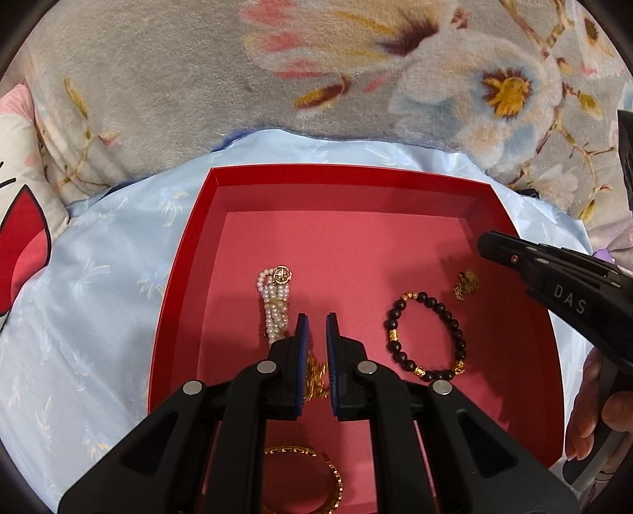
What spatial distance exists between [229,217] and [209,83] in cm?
13.7

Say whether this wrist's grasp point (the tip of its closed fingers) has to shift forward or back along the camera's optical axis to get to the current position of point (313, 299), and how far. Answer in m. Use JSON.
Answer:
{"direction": "forward", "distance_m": 0.032}

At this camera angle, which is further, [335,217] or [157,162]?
[157,162]

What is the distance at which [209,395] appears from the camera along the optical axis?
65 mm

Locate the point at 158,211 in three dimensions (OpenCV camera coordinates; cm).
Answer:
(-16.5, -4.7, 21.2)

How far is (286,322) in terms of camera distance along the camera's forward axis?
0.15 metres

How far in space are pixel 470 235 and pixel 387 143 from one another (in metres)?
0.13

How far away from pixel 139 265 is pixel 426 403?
0.23 m

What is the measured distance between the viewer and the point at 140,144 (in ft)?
0.68

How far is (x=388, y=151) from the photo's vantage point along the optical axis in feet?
0.74

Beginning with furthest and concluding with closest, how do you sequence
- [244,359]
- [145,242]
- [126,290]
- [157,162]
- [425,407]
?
[157,162], [145,242], [126,290], [244,359], [425,407]

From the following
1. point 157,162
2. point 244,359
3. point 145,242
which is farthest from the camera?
point 157,162

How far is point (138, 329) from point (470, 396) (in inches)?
9.84

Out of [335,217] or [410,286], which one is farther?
[335,217]

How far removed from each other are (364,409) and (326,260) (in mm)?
125

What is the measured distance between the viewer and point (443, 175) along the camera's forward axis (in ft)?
0.57

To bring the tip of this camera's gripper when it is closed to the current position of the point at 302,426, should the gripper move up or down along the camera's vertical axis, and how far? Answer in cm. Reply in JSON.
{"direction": "down", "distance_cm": 6.4}

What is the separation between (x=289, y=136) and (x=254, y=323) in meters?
0.18

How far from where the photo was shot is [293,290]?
0.17 m

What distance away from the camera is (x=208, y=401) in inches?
2.46

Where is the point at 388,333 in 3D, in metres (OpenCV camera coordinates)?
(0.047, 0.050, 0.151)

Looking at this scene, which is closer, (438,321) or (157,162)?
(438,321)

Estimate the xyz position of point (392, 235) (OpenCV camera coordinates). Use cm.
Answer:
(6.3, -1.8, 19.5)

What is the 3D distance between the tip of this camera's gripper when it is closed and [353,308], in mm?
39

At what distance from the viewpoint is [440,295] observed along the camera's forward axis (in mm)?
168

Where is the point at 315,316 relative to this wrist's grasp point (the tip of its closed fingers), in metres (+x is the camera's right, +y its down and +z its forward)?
(0.000, 0.004, 0.026)

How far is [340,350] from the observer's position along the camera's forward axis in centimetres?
8.8
